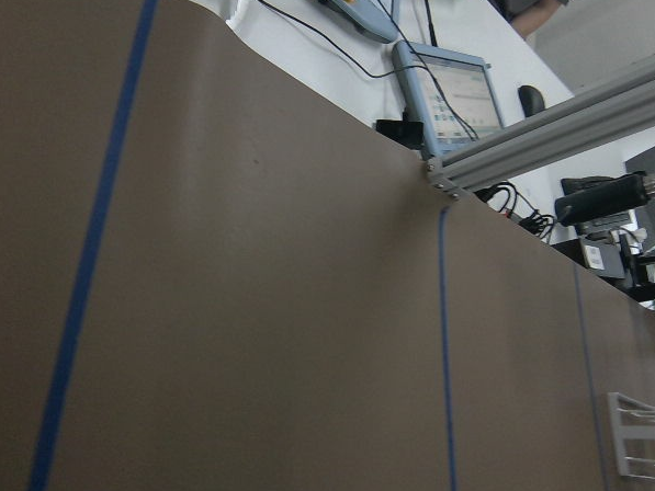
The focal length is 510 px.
Is the camera more than 100 cm away from the point at x=624, y=237? Reply YES or NO. YES
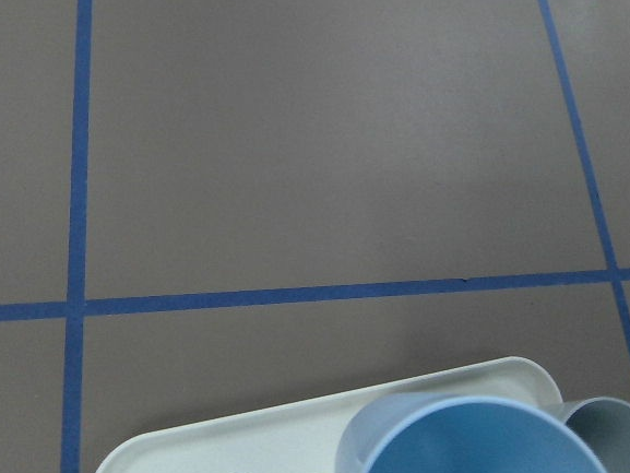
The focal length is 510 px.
Is the camera more than 100 cm away from the point at x=623, y=281? Reply YES or NO. NO
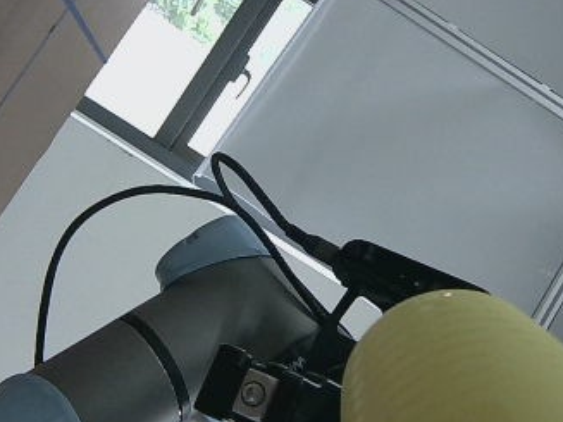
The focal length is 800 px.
Is the camera more than 47 cm away from the point at x=252, y=407? Reply YES or NO. NO
